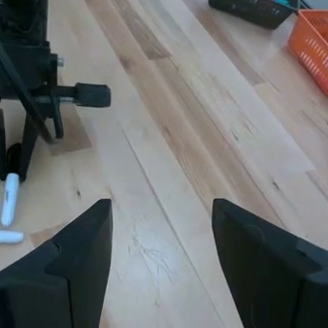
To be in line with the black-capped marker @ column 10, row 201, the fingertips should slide 125 mm left.
